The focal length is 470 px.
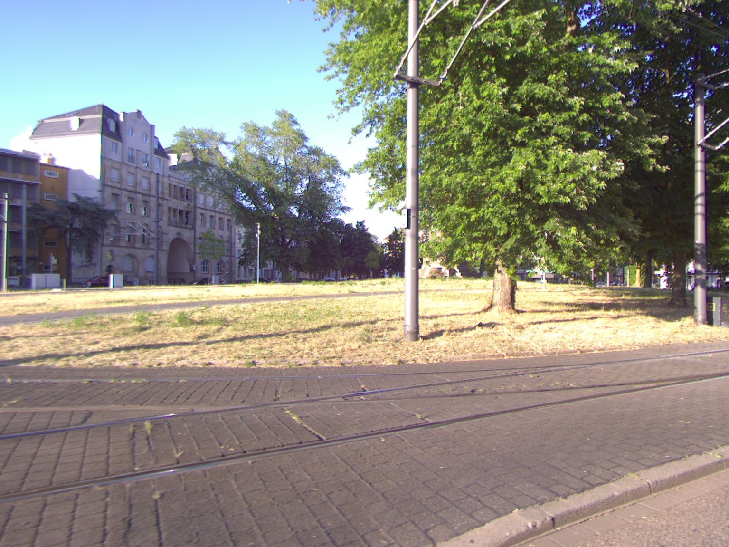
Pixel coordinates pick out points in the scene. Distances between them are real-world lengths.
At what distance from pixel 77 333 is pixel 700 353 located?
41.7 feet

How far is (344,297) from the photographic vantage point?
61.3 feet

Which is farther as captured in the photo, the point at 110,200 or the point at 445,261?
the point at 110,200

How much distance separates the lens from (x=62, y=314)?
12751 mm

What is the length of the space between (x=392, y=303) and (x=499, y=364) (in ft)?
25.7

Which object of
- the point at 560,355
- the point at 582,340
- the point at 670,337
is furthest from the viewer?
the point at 670,337

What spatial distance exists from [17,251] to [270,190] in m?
34.1

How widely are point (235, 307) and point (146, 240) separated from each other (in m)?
66.8

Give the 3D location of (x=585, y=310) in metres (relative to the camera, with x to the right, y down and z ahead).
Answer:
(7.12, 1.14, 14.90)

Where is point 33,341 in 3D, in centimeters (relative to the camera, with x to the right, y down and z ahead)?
(-623, 123, 891)

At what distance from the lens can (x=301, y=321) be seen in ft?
37.1

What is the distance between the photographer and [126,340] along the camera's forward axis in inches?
353

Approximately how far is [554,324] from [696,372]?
159 inches

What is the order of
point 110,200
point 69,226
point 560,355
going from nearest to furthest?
point 560,355, point 69,226, point 110,200

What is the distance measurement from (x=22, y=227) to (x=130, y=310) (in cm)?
5206

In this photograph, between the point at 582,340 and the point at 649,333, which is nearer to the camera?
the point at 582,340

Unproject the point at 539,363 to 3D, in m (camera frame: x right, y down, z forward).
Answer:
(2.94, 1.45, 7.81)

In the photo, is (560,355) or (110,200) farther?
(110,200)

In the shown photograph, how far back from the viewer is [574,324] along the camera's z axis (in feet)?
37.3

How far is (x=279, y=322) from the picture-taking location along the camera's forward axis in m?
11.1

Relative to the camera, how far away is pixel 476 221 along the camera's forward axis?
13.2m

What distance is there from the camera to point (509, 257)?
11370 mm

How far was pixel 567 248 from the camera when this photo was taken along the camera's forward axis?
12.0 meters
